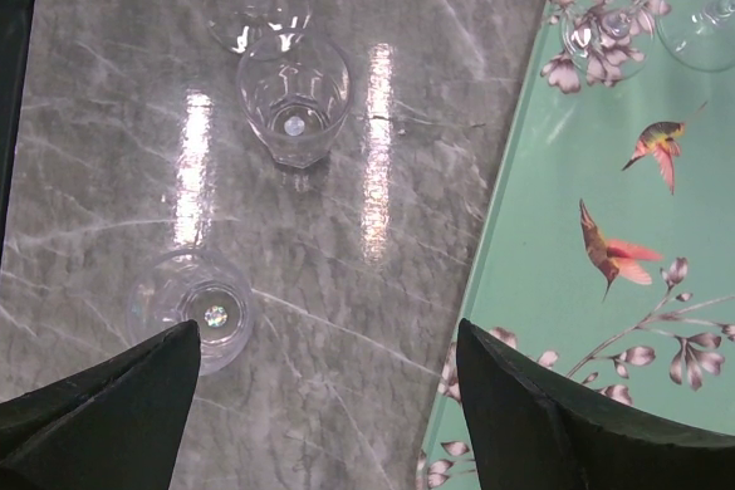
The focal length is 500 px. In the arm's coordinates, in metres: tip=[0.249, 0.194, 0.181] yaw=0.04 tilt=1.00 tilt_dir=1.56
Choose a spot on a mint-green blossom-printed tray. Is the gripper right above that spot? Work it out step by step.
Mint-green blossom-printed tray: pixel (579, 225)
Spot straight below the gripper: (315, 334)
Offset right in the picture: about 0.179 m
Offset up in the picture: about 0.074 m
Picture right, in the arm's axes = (cos(yaw), sin(yaw)) = (cos(0.04), sin(0.04)) = (0.999, 0.040)
Picture up, in the arm's axes = (-sin(yaw), cos(yaw)) = (-0.040, 0.999)
Move = offset right * picture right + offset up * picture up = 0.179 * (0.999, 0.040) + 0.074 * (-0.040, 0.999) = (0.176, 0.081) m
New position = tip + move = (0.249, 0.194) + (0.176, 0.081) = (0.425, 0.275) m
Length of the move = sqrt(0.176^2 + 0.081^2) = 0.194 m
Lined up (within 0.02 m)? 0.194 >= 0.02, so no
